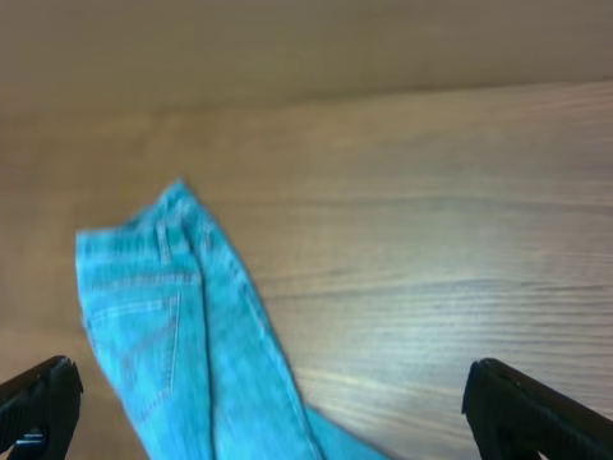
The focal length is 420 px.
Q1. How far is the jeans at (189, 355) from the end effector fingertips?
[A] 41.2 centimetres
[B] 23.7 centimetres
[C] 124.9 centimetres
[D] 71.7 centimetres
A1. [A]

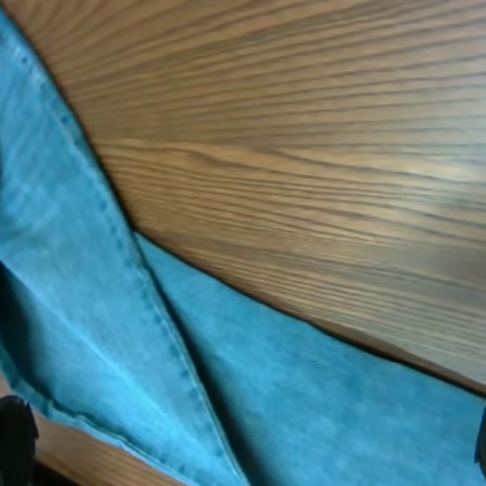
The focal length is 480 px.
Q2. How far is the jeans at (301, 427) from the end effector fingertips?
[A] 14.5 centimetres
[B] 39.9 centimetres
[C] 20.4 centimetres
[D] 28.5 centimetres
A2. [D]

